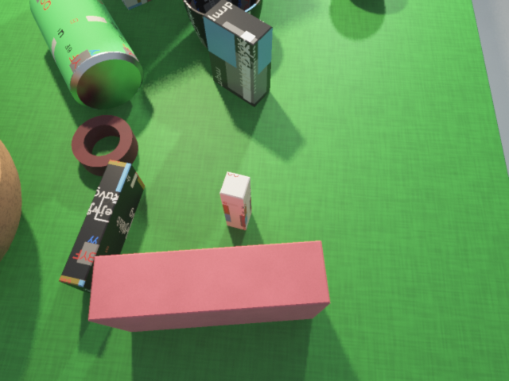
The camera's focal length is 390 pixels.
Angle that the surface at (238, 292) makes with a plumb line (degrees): 90
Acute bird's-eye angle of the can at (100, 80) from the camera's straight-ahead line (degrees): 29
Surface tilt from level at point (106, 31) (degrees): 38
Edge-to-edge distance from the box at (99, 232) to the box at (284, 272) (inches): 0.7
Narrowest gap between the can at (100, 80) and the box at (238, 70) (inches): 2.5
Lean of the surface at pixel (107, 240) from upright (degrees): 0
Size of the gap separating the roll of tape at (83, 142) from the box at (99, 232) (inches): 0.5
